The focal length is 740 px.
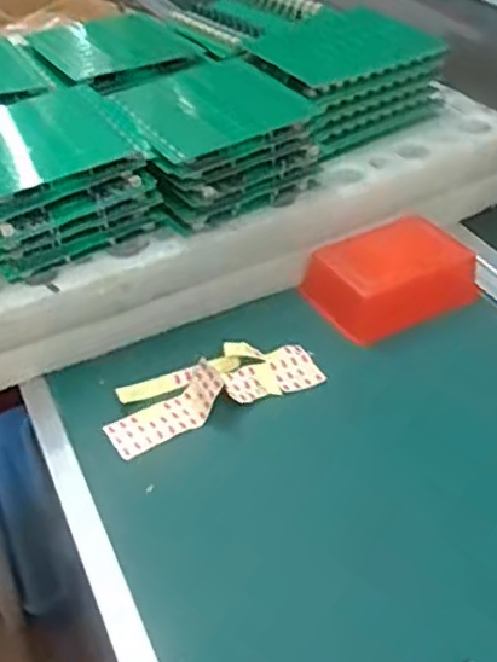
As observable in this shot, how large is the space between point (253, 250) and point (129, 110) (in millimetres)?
199

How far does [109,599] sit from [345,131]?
0.456m

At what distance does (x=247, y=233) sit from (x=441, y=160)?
0.657ft

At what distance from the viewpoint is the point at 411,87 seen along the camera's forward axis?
70.1cm

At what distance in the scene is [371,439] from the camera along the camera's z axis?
543 mm

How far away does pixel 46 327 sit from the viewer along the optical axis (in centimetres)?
54.9

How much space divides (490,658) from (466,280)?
287 mm

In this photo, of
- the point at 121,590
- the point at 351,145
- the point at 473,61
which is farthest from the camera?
the point at 473,61

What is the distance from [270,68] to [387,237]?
198 millimetres

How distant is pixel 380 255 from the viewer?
61.3 cm

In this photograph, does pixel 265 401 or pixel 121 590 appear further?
pixel 265 401

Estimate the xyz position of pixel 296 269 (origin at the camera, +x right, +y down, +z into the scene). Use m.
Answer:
(0.041, -0.051, 0.646)

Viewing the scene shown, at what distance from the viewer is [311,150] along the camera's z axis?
2.056 ft

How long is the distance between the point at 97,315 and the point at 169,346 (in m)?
0.065

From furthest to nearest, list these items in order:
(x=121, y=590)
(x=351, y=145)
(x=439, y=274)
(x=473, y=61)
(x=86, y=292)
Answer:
(x=473, y=61) → (x=351, y=145) → (x=439, y=274) → (x=86, y=292) → (x=121, y=590)

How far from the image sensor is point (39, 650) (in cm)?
117.8

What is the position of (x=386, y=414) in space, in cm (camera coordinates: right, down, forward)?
(10.1, 6.2, 54.9)

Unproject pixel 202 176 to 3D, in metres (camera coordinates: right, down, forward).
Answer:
(-0.036, -0.116, 0.575)

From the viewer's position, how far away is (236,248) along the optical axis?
608mm

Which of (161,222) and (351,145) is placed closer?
(161,222)

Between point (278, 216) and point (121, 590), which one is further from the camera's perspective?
point (278, 216)

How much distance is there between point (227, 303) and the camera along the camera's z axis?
2.060 feet

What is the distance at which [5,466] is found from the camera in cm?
101.3
